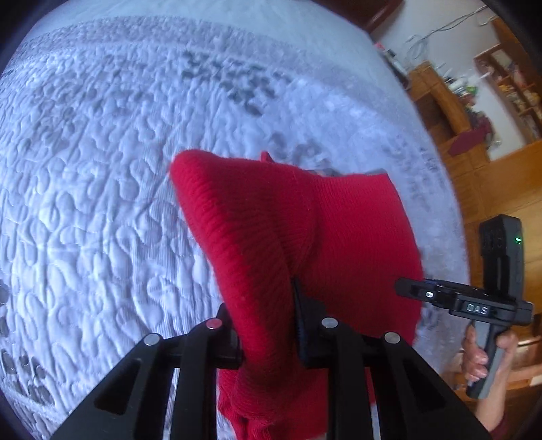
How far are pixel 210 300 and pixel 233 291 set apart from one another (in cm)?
8.8

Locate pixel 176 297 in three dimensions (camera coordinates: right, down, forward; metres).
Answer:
(-0.074, 0.053, 0.148)

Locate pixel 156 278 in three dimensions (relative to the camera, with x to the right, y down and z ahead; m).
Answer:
(-0.089, 0.037, 0.143)

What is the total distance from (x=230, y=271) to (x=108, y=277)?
0.117 meters

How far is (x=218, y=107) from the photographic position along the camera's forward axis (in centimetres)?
21.9

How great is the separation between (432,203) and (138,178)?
1.760 ft

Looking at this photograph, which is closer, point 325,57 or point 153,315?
point 153,315

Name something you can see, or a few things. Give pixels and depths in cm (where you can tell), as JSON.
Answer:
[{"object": "red knitted garment", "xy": [305, 220]}, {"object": "white quilted bedspread", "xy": [119, 203], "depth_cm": 14.4}]

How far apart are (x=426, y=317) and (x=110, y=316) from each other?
45.6 centimetres

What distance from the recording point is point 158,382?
0.049 meters

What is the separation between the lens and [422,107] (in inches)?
47.75

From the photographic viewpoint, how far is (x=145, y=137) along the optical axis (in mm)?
171

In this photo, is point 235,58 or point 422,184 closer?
point 235,58

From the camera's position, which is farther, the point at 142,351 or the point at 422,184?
the point at 422,184

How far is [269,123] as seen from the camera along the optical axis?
24.3 cm

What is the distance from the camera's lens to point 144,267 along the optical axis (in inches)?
5.54

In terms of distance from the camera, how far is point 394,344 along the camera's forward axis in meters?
0.061

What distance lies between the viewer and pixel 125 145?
16.0cm
